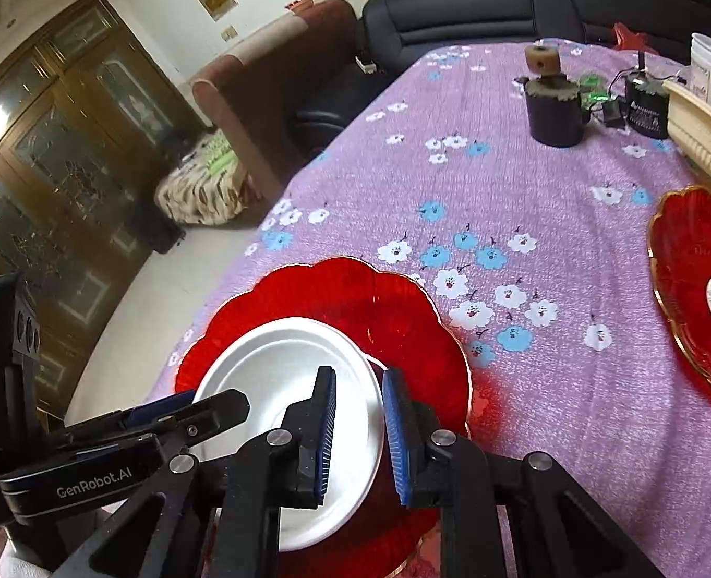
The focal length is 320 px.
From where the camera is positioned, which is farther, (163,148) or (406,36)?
(163,148)

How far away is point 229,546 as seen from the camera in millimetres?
42

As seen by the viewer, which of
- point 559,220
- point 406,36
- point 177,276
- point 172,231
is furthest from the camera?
point 172,231

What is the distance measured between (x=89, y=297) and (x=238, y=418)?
9.961 feet

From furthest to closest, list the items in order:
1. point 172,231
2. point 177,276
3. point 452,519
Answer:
point 172,231
point 177,276
point 452,519

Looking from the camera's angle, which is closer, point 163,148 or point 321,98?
point 321,98

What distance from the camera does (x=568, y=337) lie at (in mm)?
156

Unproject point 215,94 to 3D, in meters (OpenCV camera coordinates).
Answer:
(-0.512, -0.712, 0.935)

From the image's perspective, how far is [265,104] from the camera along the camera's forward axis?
1.096 m

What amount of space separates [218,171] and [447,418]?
1.836 m

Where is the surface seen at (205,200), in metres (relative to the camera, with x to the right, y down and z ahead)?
(-0.896, -0.531, 1.726)

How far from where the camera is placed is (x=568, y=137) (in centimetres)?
22.4

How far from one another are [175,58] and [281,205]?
121.21 inches

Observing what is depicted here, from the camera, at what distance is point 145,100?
2.116 meters

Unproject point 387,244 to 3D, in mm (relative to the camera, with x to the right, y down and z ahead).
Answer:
(25, -36, 255)

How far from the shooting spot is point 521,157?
0.247m

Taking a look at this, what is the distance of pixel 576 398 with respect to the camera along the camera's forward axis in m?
0.137

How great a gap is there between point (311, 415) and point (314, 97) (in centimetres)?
141.1

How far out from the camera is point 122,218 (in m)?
2.282

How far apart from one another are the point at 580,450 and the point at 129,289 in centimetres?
310.0

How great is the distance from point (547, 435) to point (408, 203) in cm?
21.1

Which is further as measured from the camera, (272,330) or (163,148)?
(163,148)

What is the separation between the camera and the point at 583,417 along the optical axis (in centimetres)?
12.9
